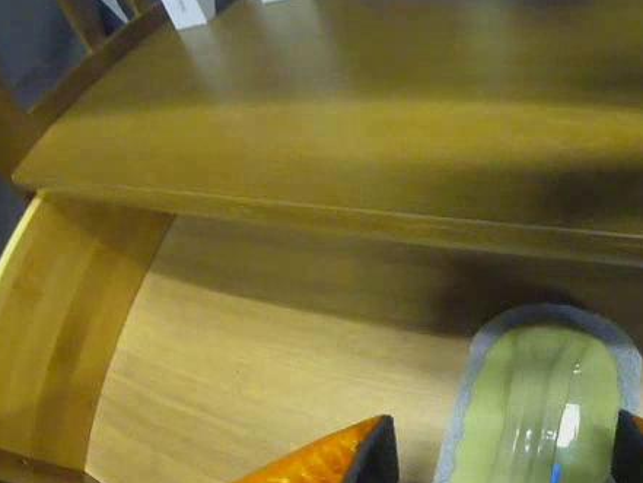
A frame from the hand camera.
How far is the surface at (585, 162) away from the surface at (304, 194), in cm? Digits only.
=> 7.8
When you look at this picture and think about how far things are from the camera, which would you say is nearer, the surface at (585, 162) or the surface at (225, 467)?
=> surface at (585, 162)
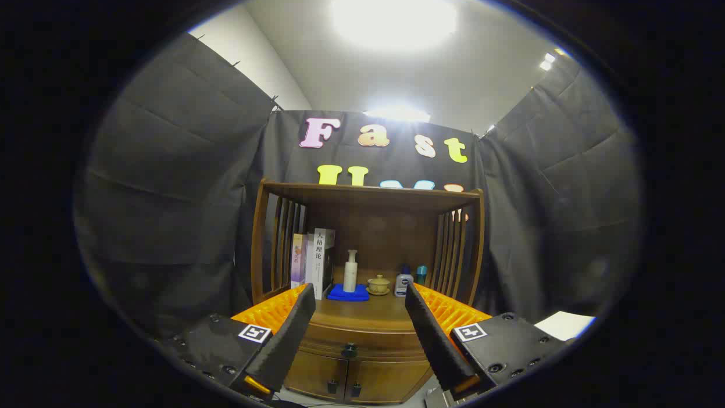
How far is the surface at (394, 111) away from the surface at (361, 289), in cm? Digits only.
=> 272.3
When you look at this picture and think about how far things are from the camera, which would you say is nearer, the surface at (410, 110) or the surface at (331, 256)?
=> surface at (331, 256)
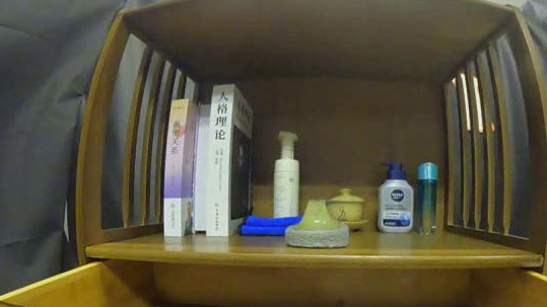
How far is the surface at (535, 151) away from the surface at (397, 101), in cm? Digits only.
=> 37.4
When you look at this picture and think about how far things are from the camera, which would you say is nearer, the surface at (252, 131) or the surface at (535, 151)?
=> surface at (535, 151)
